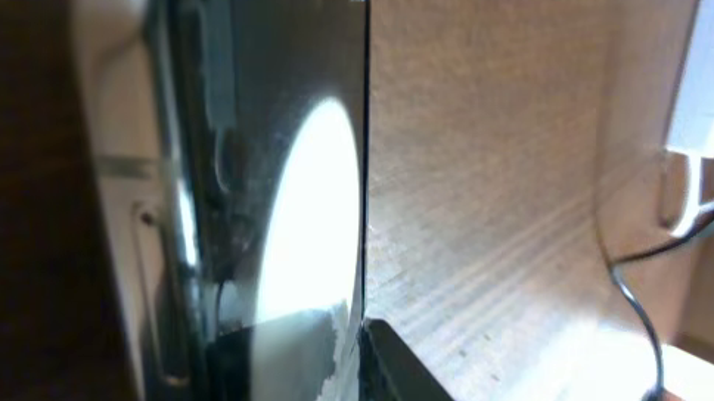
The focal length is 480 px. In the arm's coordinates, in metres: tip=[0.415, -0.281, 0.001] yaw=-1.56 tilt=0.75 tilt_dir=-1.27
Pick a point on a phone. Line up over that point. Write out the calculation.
Phone: pixel (222, 5)
Spot straight below the gripper: (309, 342)
Error right in the image ≈ -0.021 m
Error up in the image ≈ 0.062 m
Image right, in the arm's axes = (cos(yaw), sin(yaw)) = (cos(-1.56), sin(-1.56)) = (0.011, -1.000)
Image up, in the arm's axes = (-sin(yaw), cos(yaw)) = (1.000, 0.011)
Move = error right * image right + error up * image up = -0.021 * (0.011, -1.000) + 0.062 * (1.000, 0.011) = (0.062, 0.022) m
Target = tip + move = (0.415, -0.281) + (0.062, 0.022) = (0.477, -0.259) m
Distance to move = sqrt(0.062^2 + 0.022^2) = 0.066 m
Lined up before moving (within 0.02 m)? 0.066 >= 0.02, so no
